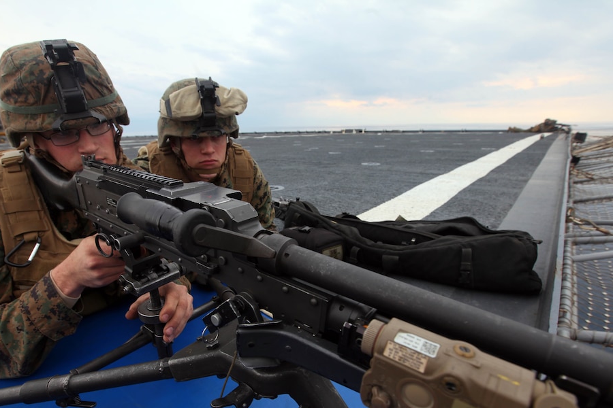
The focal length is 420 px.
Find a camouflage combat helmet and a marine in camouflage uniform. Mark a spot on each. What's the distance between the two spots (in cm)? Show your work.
Camouflage combat helmet: pixel (52, 95), depth ≈ 82.6 cm
Marine in camouflage uniform: pixel (204, 124), depth ≈ 119.6 cm
Offset in the image plane ≈ 25.6 cm
Depth offset = 119.6 - 82.6 = 37.0 cm
Distance = √(offset in the image plane² + depth offset²) = √(25.6² + 37.0²) = 45.0 cm
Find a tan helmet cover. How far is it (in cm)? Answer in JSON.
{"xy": [191, 111], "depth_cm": 117.8}
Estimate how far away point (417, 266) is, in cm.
119.5
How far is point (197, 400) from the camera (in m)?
0.796
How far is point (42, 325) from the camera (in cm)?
74.7
